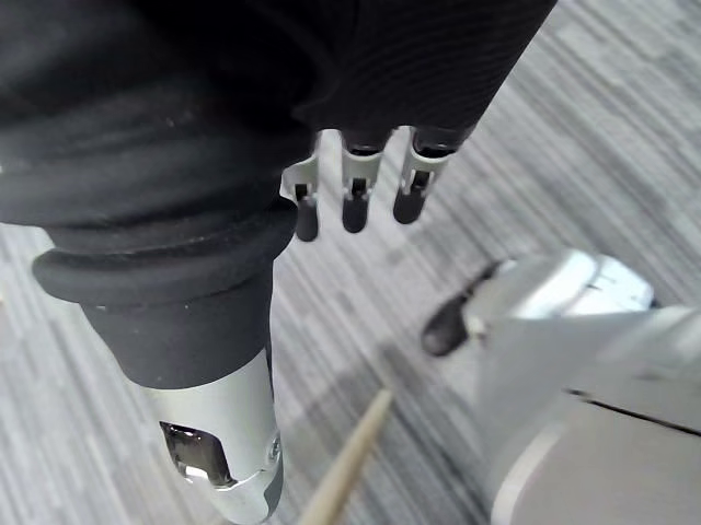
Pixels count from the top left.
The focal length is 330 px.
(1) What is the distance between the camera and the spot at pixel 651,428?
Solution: Around 16.7 centimetres.
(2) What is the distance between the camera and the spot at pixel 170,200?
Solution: Around 4.5 centimetres.
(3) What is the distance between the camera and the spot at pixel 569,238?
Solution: Around 54.1 centimetres.
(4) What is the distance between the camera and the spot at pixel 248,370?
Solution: Around 7.5 centimetres.
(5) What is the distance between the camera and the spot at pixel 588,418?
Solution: Around 19.4 centimetres.
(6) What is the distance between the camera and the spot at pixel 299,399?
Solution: Around 65.6 centimetres.
